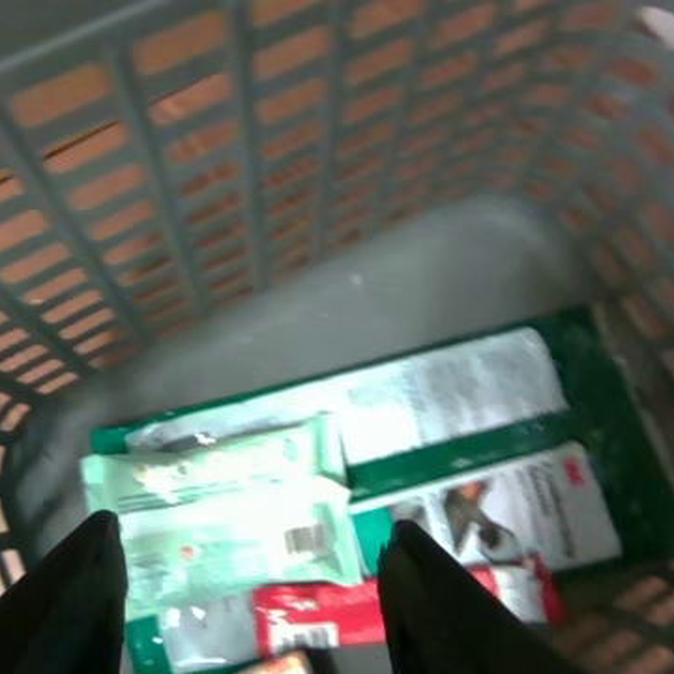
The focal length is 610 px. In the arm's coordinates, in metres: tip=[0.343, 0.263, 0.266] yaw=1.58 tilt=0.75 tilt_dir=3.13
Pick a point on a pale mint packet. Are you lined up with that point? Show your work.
Pale mint packet: pixel (229, 506)
Spot straight below the gripper: (247, 531)
Error right in the picture ≈ -0.009 m
Error up in the picture ≈ 0.012 m
Picture right, in the arm's axes = (cos(yaw), sin(yaw)) = (cos(1.58), sin(1.58)) = (-0.009, 1.000)
Picture up, in the arm's axes = (-sin(yaw), cos(yaw)) = (-1.000, -0.009)
Move = error right × picture right + error up × picture up = -0.009 × (-0.009, 1.000) + 0.012 × (-1.000, -0.009) = (-0.012, -0.009) m
New position = tip + move = (0.343, 0.263) + (-0.012, -0.009) = (0.331, 0.254) m
Length of the move = √((-0.012)² + (-0.009)²) = 0.015 m
Lined up (within 0.02 m)? 0.015 < 0.02, so yes
